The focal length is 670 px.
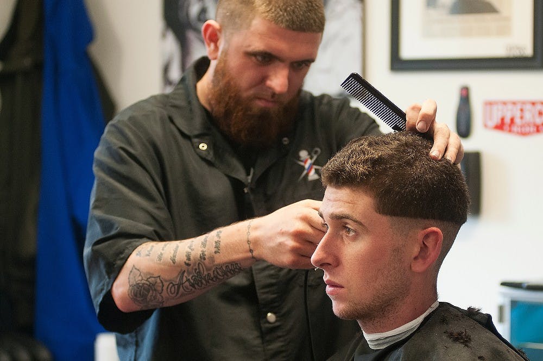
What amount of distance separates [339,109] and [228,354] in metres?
0.80

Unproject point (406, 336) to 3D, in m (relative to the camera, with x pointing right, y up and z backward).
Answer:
(0.29, -0.34, -1.44)

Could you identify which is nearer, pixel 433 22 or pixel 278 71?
pixel 278 71

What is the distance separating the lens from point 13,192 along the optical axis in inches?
128

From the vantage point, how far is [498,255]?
2.89 metres

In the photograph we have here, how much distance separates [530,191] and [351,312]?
173 centimetres

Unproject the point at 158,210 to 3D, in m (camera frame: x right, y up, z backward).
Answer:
(-0.29, -0.08, -1.71)

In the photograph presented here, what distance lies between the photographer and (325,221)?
141cm

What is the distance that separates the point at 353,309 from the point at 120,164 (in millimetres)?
716

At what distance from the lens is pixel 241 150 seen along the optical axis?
6.35 feet

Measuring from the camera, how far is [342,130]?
6.50ft

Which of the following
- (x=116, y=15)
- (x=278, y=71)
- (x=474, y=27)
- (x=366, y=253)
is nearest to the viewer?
(x=366, y=253)

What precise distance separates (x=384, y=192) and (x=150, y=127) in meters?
0.75

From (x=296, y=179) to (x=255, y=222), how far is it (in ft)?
1.43

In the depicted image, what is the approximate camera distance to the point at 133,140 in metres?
1.77

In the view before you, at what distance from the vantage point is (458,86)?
293 cm

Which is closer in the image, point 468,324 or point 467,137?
point 468,324

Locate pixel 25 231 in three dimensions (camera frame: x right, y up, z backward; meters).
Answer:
(-1.20, -0.25, -3.24)

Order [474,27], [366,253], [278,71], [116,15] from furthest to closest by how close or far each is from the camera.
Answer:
[116,15]
[474,27]
[278,71]
[366,253]

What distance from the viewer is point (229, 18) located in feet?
6.11

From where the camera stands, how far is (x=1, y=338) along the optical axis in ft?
10.3

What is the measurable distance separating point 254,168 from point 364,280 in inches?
23.7

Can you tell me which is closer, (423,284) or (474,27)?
(423,284)
